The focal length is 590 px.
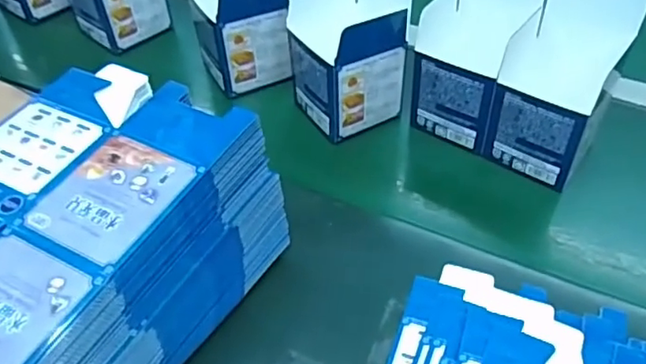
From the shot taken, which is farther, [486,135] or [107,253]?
[486,135]

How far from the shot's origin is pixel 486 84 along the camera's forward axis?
496mm

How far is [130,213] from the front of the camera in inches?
14.34

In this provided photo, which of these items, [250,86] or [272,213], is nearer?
[272,213]

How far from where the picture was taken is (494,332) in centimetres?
40.7

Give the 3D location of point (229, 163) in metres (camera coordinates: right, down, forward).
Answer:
(-0.063, -0.013, 0.403)

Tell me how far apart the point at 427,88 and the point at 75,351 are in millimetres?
358

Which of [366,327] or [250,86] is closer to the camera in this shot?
[366,327]

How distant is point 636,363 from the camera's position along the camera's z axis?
15.28 inches

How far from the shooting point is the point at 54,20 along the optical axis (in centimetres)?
73.2

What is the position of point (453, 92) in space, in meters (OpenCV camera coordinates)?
(0.119, -0.081, 0.523)

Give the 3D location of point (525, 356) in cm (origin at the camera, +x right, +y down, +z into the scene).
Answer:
(13.8, 11.9, 39.4)

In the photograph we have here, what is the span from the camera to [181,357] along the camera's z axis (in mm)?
415

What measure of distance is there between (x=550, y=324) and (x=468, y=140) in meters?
0.198

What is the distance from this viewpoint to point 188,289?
399 mm

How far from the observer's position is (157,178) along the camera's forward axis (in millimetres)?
379

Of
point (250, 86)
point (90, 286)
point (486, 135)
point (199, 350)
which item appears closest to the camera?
point (90, 286)

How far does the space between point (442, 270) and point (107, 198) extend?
0.252m

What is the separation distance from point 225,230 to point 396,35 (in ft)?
0.791

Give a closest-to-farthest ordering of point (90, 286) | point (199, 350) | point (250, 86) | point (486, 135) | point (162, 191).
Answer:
point (90, 286) → point (162, 191) → point (199, 350) → point (486, 135) → point (250, 86)

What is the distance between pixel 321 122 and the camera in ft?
1.891

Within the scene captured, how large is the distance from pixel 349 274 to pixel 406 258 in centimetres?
4.8
